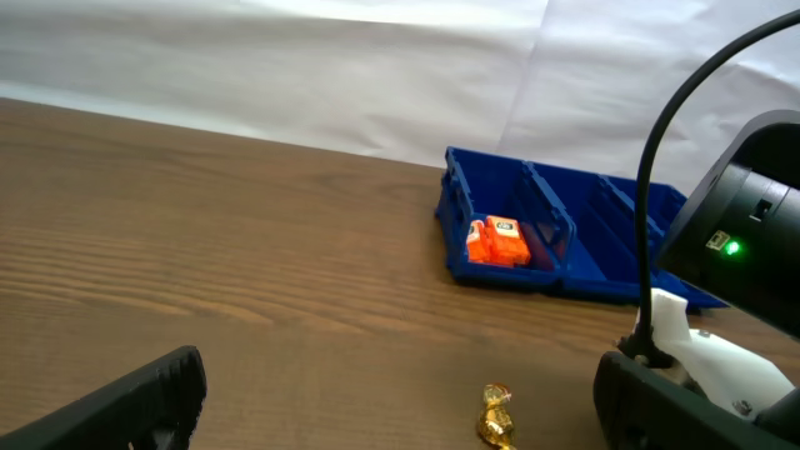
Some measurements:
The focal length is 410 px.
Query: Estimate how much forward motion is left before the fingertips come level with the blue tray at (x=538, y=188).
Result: 0.335 meters ahead.
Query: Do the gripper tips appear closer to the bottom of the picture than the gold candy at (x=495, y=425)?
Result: No.
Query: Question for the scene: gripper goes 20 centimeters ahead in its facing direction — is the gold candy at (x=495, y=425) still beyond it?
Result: no
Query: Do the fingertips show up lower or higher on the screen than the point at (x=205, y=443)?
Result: In the 2D image, the fingertips appear higher than the point at (x=205, y=443).
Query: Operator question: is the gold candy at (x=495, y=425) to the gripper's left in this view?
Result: no
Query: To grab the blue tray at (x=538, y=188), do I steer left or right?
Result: My answer: right.
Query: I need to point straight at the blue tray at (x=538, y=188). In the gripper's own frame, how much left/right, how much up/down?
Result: You'd move 0.132 meters right and 0.080 meters down.
